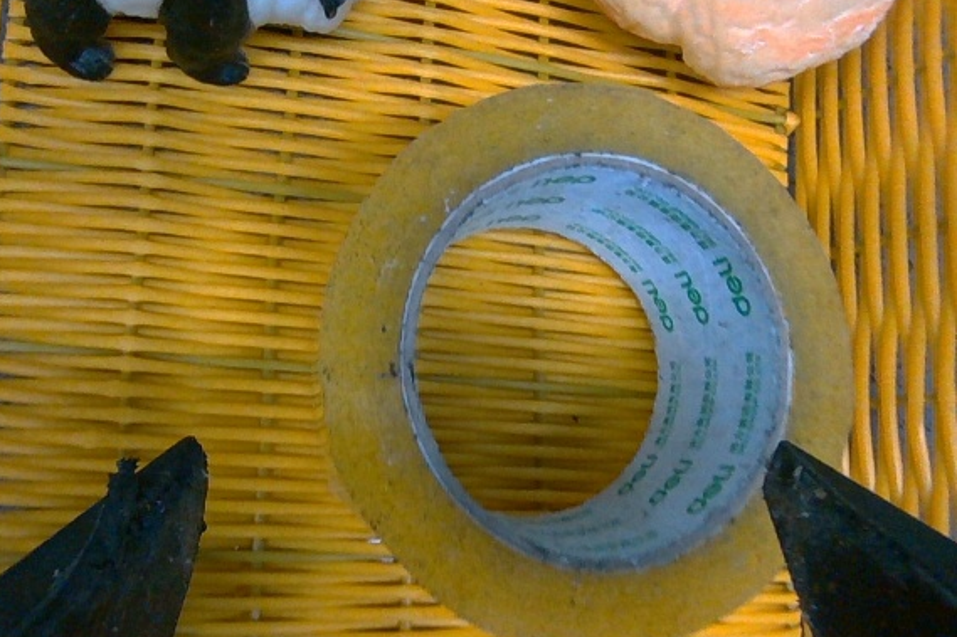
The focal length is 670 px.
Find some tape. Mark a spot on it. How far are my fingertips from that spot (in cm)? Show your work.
Where the fingertips would meet: at (485, 465), depth ≈ 10.2 cm
Tape: at (611, 168), depth ≈ 13.3 cm
Forward = object depth - fingertip depth = 13.3 - 10.2 = 3.1 cm
Right of the fingertips ≈ 2.8 cm
Down from the fingertips ≈ -5.3 cm
Total distance = √(forward² + right² + down²) = √(3.1² + 2.8² + (-5.3)²) = 6.7 cm
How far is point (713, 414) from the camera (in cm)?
14.9
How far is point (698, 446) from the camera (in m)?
0.150
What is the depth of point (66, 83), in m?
0.158
